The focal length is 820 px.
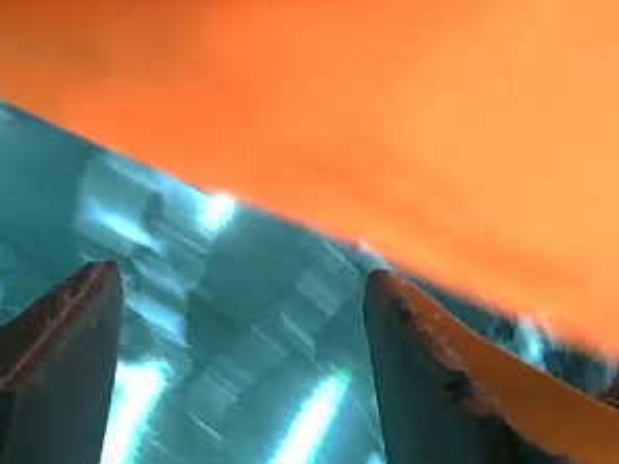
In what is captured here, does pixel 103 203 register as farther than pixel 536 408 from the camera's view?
Yes

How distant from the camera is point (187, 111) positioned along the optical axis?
0.186m

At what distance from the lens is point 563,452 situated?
0.073 meters

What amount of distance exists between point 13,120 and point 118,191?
0.031 meters

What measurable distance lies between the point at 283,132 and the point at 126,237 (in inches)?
1.83

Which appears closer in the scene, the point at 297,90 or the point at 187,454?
the point at 297,90

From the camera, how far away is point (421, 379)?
0.360 feet

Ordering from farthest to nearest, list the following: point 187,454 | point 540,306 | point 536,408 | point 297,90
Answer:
point 540,306 → point 187,454 → point 297,90 → point 536,408

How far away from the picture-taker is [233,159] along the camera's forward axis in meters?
0.200

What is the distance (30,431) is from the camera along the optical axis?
0.092 meters

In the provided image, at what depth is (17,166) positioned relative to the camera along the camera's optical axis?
175 millimetres

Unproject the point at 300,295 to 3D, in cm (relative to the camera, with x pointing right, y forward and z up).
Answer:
(-0.3, 23.7, -1.8)

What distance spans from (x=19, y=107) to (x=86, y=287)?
2.37 inches

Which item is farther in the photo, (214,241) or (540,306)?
(540,306)

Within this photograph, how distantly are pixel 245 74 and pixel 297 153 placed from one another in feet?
0.094

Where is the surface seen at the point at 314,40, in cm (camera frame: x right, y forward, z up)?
(0.1, 19.0, 4.5)

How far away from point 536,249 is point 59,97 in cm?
16.7

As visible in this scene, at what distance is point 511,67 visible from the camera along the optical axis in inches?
8.78

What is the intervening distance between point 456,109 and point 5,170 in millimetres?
119

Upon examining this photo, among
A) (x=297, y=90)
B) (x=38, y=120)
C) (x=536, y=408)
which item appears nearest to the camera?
(x=536, y=408)

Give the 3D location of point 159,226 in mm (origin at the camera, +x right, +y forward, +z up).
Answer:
(-37, 202, 1)

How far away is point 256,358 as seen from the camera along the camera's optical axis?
24.4 centimetres

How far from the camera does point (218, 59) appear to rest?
0.182 metres
